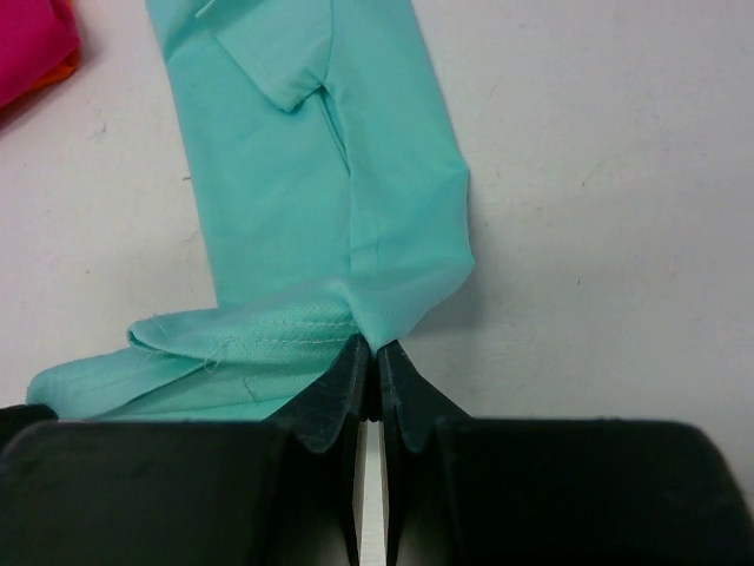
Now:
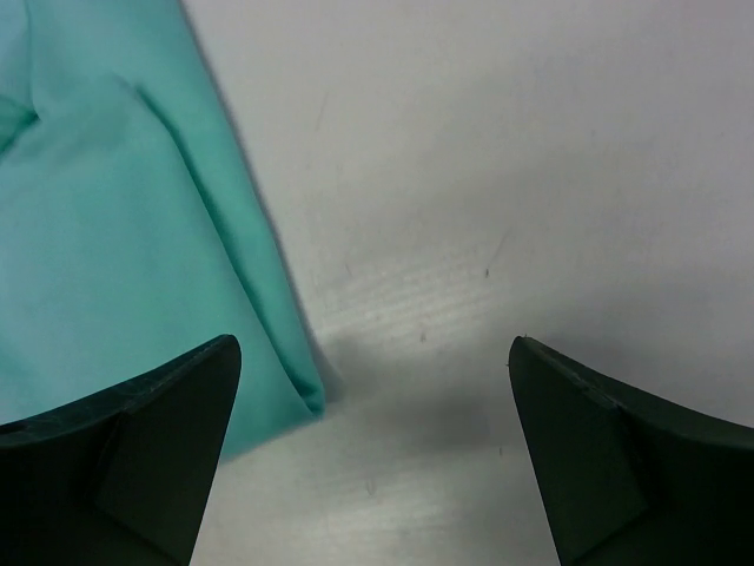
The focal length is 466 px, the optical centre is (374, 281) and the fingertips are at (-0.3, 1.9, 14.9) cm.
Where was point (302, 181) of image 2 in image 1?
[477, 123]
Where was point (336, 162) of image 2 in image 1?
[500, 115]
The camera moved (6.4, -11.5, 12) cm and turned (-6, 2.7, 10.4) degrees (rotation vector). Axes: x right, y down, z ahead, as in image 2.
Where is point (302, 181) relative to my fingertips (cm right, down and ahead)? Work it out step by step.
Match in image 1: (477, 123)
Lens distortion: small
With the camera's turn undone = (477, 123) rotated by (6, -2.7, -10.4) degrees = (423, 53)
Parallax in y = 53 - 181 = -128 px
Pixels from centre = 53 - 281 = -228 px
Depth = (focal length * move down - pixels from centre * move ahead) / parallax = (466 * (-11.5) - (-228) * 12) / (-128) = (-5359 - (-2736)) / (-128) = -2623 / (-128) = 20.5 cm
Right of the camera = (x - centre x) * depth / focal length = (302 - 374) * 20.5 / 466 = -3.2 cm
Down from the camera = (y - centre y) * depth / focal length = (181 - 281) * 20.5 / 466 = -4.4 cm
From the fingertips = (right, down, depth) - fingertips = (-3.2, -4.4, 20.5) - (-0.3, 1.9, 14.9) = (-2.9, -6.3, 5.6) cm
Is that point where the fingertips would close? no
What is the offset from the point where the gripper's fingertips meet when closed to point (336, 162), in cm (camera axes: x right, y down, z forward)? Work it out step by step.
Match in image 1: (500, 115)
Lens distortion: small
With the camera's turn undone = (500, 115) rotated by (6, -2.7, -10.4) degrees = (445, 41)
Parallax in y = 41 - 162 = -121 px
Pixels from centre = 41 - 281 = -240 px
Depth = (focal length * move down - pixels from centre * move ahead) / parallax = (466 * (-11.5) - (-240) * 12) / (-121) = (-5359 - (-2880)) / (-121) = -2479 / (-121) = 20.5 cm
Right of the camera = (x - centre x) * depth / focal length = (336 - 374) * 20.5 / 466 = -1.7 cm
Down from the camera = (y - centre y) * depth / focal length = (162 - 281) * 20.5 / 466 = -5.2 cm
From the fingertips = (right, down, depth) - fingertips = (-1.7, -5.2, 20.5) - (-0.3, 1.9, 14.9) = (-1.4, -7.1, 5.6) cm
Is that point where the fingertips would close? no
